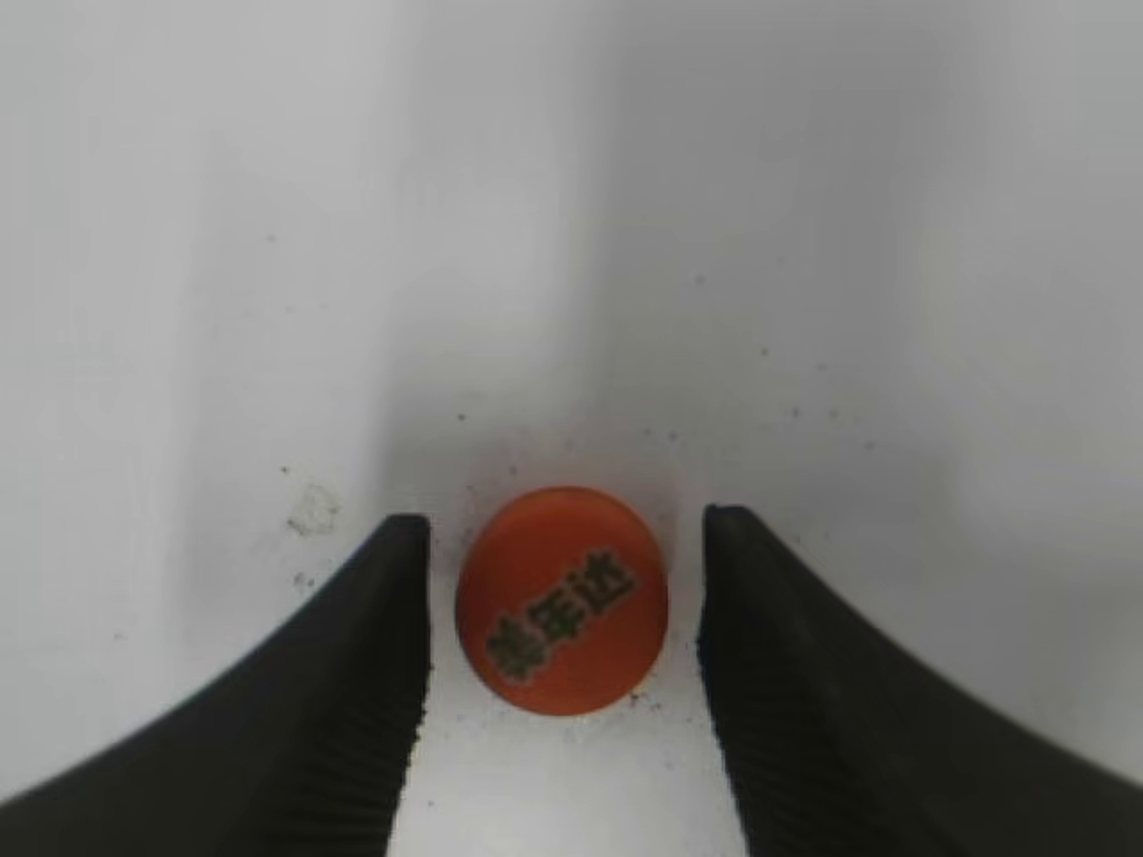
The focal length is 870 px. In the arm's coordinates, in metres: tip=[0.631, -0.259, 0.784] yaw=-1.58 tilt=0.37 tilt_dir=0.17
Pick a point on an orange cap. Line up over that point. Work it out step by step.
Orange cap: pixel (563, 599)
Where the gripper would land: (567, 579)
Error right in the picture: about 0.000 m
Error up in the picture: about 0.001 m
Picture right, in the arm's axes = (cos(yaw), sin(yaw)) = (cos(-1.58), sin(-1.58)) = (-0.009, -1.000)
Picture up, in the arm's axes = (-sin(yaw), cos(yaw)) = (1.000, -0.009)
Move = error right * picture right + error up * picture up = 0.000 * (-0.009, -1.000) + 0.001 * (1.000, -0.009) = (0.001, 0.000) m
Goal = tip + move = (0.631, -0.259) + (0.001, 0.000) = (0.632, -0.259) m
Distance to move = sqrt(0.001^2 + 0.000^2) = 0.001 m
Lined up already (within 0.02 m)? 0.001 < 0.02, so yes
